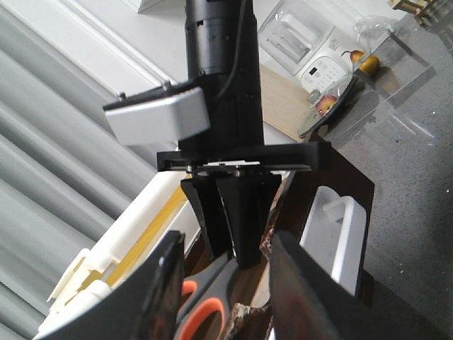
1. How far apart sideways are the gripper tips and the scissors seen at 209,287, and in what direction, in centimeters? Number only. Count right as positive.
-1.0
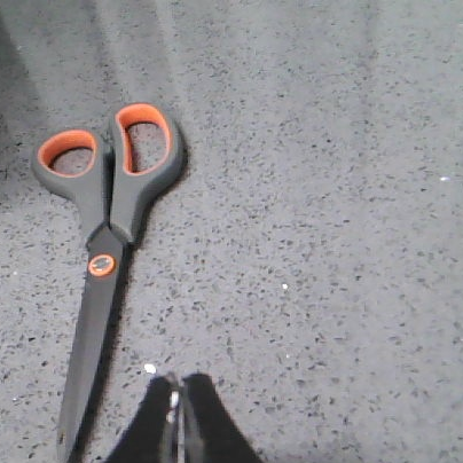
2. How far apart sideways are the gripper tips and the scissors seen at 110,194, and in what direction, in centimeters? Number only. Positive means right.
-3.1
